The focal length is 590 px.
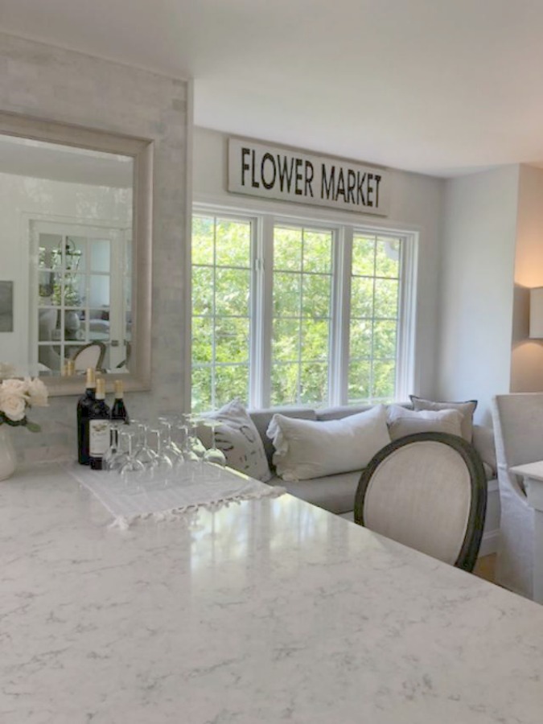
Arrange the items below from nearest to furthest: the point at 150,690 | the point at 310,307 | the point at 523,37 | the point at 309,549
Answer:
the point at 150,690 < the point at 309,549 < the point at 523,37 < the point at 310,307

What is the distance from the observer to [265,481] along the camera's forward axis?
122 inches

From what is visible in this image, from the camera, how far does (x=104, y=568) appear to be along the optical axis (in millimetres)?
1222

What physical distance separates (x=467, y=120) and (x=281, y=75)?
3.57ft

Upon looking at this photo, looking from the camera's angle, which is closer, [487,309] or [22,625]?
[22,625]

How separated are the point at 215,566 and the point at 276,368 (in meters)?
2.59

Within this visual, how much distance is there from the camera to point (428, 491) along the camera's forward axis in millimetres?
1573

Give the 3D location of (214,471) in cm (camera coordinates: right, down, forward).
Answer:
(-20, 37, 203)

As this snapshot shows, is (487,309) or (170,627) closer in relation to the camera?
(170,627)

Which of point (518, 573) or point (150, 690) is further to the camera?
point (518, 573)

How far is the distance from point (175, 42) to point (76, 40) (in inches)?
13.8

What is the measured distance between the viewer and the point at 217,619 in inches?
39.8

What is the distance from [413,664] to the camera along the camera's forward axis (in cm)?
89

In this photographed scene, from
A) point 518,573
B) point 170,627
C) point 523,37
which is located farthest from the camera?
point 518,573

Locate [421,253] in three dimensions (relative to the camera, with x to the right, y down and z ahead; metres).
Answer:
(1.10, -0.79, 4.30)

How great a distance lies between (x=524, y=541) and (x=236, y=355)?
187cm

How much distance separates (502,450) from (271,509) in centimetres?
168

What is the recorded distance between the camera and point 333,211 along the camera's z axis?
3.80m

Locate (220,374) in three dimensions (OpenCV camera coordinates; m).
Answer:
(-0.31, 0.08, 3.58)

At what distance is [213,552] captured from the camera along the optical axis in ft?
4.32

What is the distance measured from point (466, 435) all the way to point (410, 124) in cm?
196

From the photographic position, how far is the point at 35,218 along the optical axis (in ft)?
7.06

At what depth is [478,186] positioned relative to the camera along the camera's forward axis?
4.09 meters
